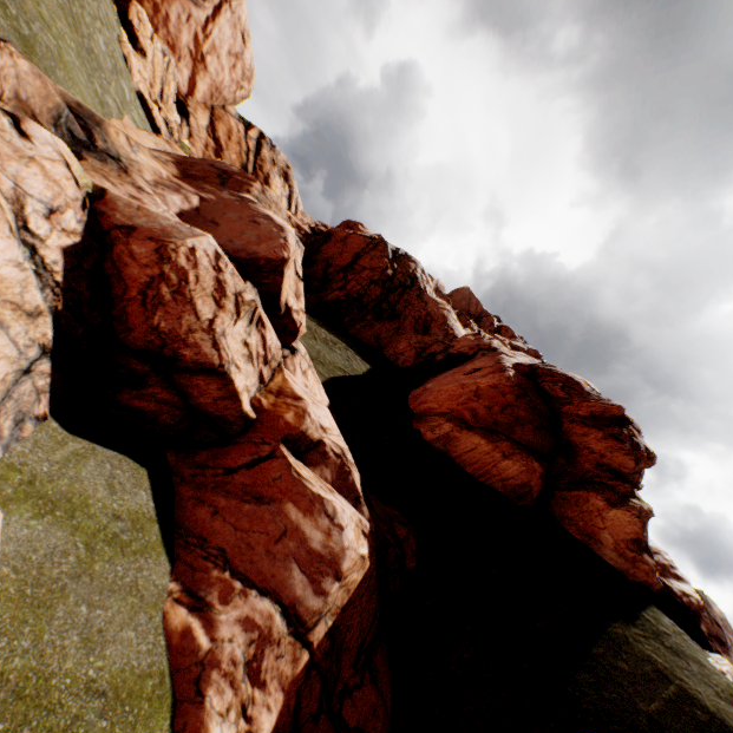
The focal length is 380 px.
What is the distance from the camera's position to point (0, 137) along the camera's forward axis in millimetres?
7384

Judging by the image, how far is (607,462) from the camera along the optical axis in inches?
764

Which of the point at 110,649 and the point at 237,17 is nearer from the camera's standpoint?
the point at 110,649

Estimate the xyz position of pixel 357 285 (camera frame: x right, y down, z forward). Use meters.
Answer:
(-0.85, -7.56, 35.11)

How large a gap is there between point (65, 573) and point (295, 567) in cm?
467

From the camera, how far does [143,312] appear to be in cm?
913

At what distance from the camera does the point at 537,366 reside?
2342 centimetres

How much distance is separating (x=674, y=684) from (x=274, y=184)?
208ft

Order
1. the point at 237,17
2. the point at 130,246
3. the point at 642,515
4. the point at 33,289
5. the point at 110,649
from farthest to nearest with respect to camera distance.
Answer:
1. the point at 237,17
2. the point at 642,515
3. the point at 130,246
4. the point at 33,289
5. the point at 110,649

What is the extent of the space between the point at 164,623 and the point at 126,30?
4172 cm

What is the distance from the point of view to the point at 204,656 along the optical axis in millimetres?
7329

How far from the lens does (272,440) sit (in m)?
11.4

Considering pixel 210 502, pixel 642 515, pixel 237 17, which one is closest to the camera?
pixel 210 502

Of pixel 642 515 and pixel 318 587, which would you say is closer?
pixel 318 587

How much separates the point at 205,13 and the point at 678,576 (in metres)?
64.1

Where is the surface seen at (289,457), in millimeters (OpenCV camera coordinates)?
(-2338, 2783, 11570)

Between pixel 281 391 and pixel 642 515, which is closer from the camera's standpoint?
pixel 281 391

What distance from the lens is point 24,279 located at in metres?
7.13

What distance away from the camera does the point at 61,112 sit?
10.9 m

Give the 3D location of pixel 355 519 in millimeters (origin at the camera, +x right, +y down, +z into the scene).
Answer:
(-310, 4625, 11364)

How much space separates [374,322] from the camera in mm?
35233

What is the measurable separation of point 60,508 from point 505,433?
1914cm

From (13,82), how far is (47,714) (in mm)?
13721
